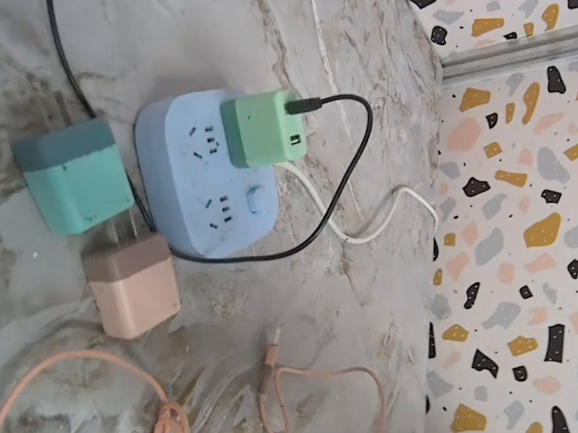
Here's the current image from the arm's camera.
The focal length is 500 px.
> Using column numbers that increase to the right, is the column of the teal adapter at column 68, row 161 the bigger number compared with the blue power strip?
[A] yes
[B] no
[B]
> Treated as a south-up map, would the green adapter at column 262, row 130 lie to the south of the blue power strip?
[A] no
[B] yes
[B]
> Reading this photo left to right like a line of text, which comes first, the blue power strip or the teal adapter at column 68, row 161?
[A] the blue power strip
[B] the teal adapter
[B]
